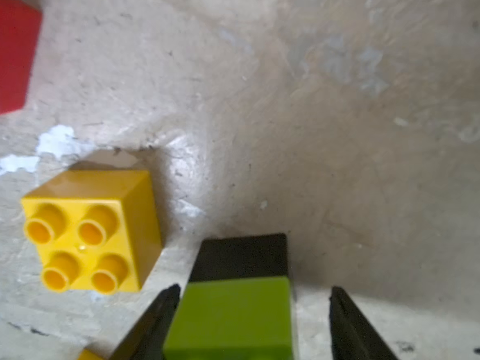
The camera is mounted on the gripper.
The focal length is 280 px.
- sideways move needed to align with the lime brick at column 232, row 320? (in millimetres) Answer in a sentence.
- The TCP must translate sideways to align with the lime brick at column 232, row 320, by 5 mm to the left.
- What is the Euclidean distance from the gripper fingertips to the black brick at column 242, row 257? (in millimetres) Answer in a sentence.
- From the end effector fingertips to the black brick at column 242, row 257 it is 17 mm.
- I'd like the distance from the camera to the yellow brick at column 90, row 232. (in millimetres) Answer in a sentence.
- The yellow brick at column 90, row 232 lies at roughly 81 mm from the camera.
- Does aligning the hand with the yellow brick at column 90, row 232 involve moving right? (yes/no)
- No
